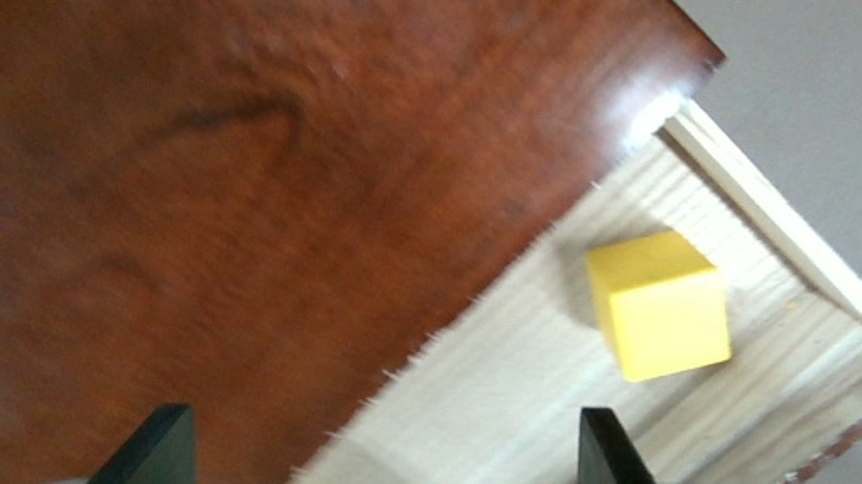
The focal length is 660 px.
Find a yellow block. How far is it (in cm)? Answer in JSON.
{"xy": [661, 295], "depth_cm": 29.3}
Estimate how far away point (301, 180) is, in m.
0.240
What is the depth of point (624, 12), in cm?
22.1
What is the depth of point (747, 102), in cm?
43.4
